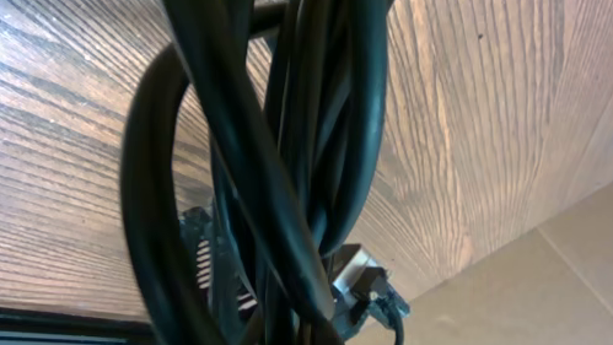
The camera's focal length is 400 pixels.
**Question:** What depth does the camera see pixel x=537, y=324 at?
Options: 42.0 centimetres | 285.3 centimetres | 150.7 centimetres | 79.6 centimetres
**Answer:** 79.6 centimetres

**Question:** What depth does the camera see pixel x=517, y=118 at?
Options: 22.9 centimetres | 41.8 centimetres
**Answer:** 41.8 centimetres

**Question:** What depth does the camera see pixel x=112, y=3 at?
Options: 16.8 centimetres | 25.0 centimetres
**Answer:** 16.8 centimetres

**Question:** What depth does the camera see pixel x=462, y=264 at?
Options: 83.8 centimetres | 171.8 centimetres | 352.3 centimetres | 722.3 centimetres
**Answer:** 83.8 centimetres

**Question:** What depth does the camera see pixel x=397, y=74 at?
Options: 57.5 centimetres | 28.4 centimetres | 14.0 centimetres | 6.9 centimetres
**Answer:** 28.4 centimetres

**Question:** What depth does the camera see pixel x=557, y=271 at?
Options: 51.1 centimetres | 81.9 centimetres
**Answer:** 81.9 centimetres

